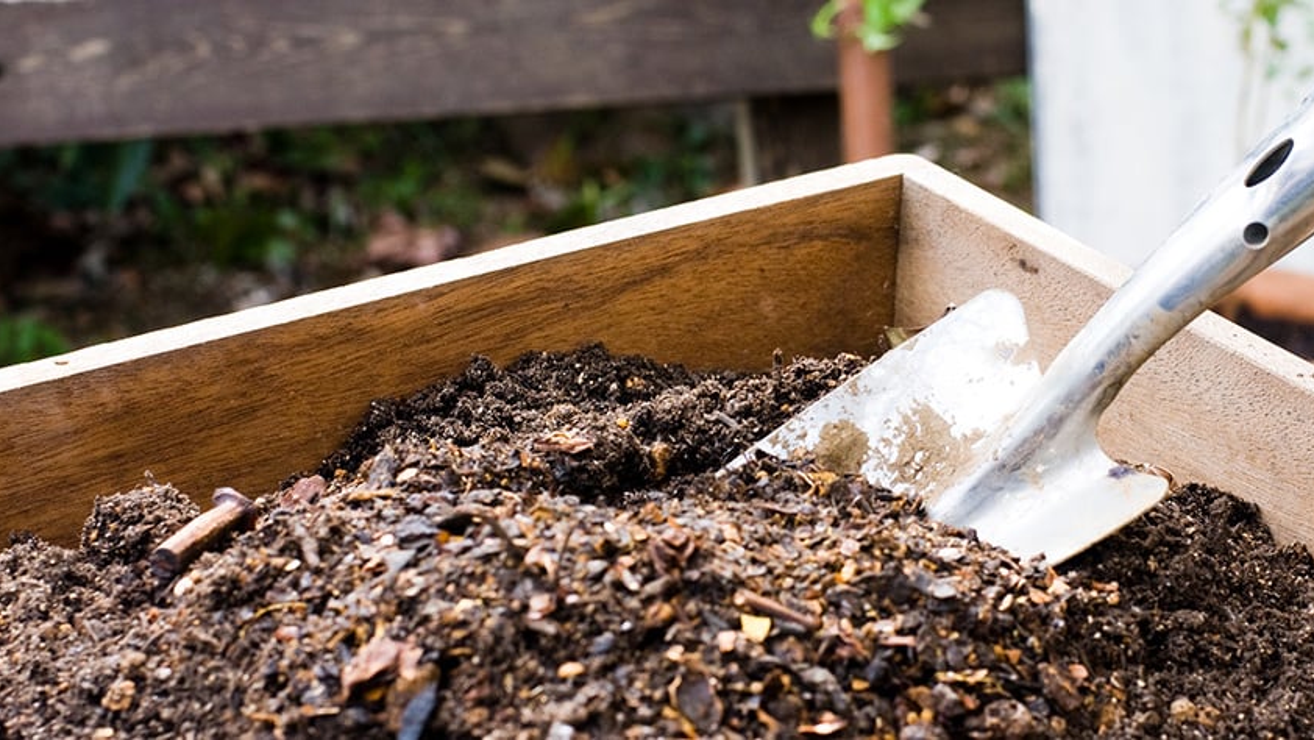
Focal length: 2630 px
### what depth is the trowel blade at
I'd say 89.2 cm.

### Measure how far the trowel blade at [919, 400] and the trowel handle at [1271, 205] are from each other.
Straight line: 14.5 cm.

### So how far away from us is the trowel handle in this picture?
About 81.2 cm.

